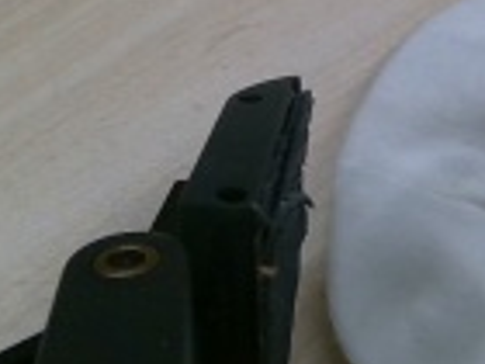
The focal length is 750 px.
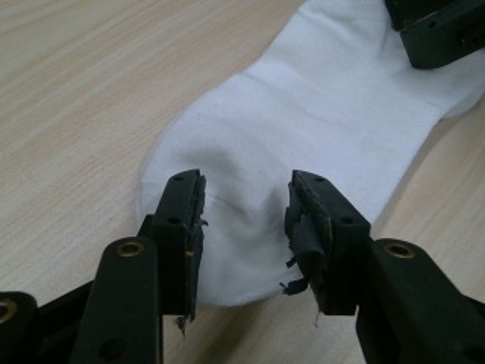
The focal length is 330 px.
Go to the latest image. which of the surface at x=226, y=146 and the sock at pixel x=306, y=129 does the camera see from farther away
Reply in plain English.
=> The sock at pixel x=306, y=129 is the more distant one.
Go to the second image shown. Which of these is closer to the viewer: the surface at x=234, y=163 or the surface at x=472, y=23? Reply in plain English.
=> Looks like the surface at x=234, y=163.
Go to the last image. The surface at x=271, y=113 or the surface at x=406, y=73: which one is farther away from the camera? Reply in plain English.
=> The farther one is the surface at x=406, y=73.
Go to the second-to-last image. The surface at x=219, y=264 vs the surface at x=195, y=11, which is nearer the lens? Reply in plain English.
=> The nearer one is the surface at x=219, y=264.
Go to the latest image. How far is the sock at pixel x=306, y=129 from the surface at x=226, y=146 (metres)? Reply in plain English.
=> They're about 0.045 m apart.
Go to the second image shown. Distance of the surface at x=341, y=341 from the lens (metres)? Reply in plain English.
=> Maybe 0.109 m.
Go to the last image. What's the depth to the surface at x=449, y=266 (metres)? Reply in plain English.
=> Estimated at 0.128 m.
